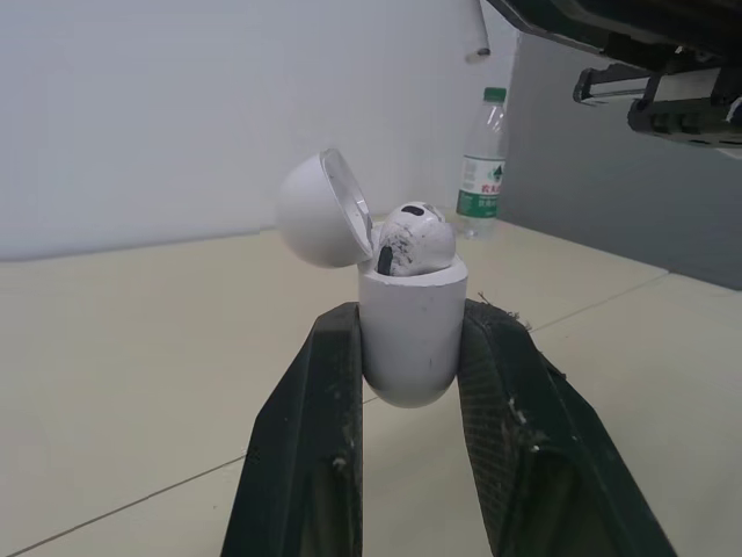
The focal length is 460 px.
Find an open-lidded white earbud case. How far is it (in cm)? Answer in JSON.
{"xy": [413, 275], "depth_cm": 8.0}
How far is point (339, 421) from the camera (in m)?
0.063
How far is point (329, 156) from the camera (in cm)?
8.0
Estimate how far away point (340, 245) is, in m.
0.078
